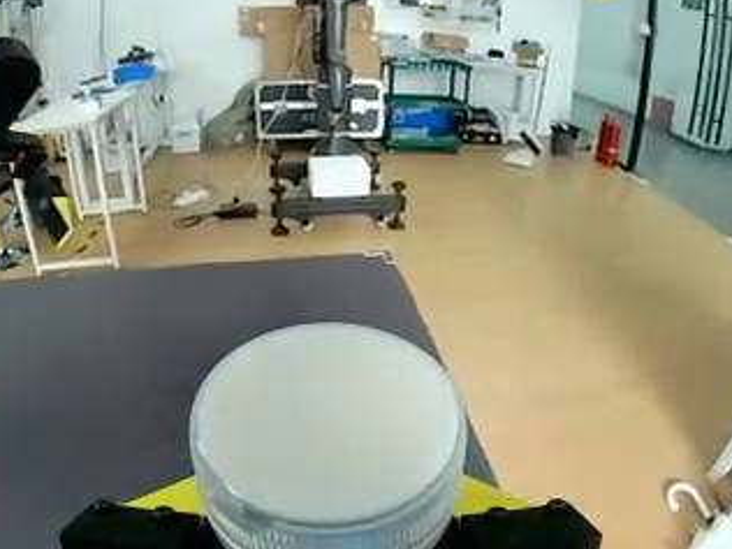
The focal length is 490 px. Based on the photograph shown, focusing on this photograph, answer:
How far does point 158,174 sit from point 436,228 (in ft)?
6.674

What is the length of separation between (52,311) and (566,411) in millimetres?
1466

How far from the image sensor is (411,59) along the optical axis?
146.32 inches

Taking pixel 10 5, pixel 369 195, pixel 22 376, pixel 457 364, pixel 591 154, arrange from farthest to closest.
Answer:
pixel 591 154
pixel 10 5
pixel 369 195
pixel 457 364
pixel 22 376

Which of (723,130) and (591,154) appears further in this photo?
(591,154)

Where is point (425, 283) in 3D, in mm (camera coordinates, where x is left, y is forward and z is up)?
(-254, 2109, -39)

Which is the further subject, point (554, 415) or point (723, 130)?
point (723, 130)

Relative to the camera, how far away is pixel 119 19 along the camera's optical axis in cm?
336.1

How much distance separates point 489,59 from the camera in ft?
13.181

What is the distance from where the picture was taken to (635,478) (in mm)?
1198

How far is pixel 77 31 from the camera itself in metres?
3.301

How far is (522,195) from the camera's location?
307.5cm

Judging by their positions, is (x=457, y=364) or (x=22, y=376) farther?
(x=457, y=364)

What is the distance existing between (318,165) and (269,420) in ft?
7.963

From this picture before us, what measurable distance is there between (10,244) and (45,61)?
2218mm

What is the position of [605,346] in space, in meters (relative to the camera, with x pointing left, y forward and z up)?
(-0.941, 1.748, -0.273)

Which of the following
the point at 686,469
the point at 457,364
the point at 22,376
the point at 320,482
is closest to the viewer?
the point at 320,482

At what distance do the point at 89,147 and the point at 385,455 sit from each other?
11.328ft

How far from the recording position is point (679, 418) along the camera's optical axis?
1.391 meters

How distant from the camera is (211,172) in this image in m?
3.262

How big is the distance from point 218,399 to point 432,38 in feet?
14.735

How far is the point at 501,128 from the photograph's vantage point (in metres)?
4.257

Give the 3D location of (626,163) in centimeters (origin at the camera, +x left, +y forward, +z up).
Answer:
(-231.0, 384.1, 100.4)
